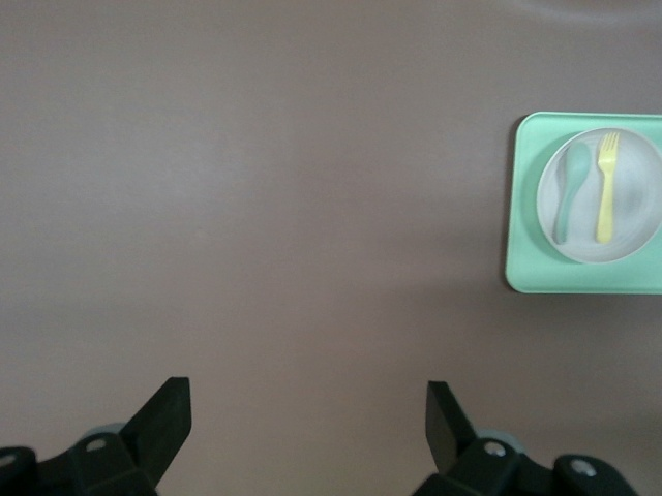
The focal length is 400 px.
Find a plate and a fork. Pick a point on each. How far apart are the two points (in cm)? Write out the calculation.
Plate: pixel (637, 176), depth ≈ 58.8 cm
Fork: pixel (607, 152), depth ≈ 57.8 cm
Difference in the image plane ≈ 6.1 cm
Depth difference = 58.8 - 57.8 = 1.0 cm
Distance = sqrt(difference in the image plane^2 + depth difference^2) = sqrt(6.1^2 + 1.0^2) = 6.2 cm
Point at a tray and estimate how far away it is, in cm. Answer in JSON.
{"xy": [536, 268], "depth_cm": 60.9}
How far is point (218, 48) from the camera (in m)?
0.55
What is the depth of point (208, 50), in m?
0.55
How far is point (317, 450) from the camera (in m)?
0.63
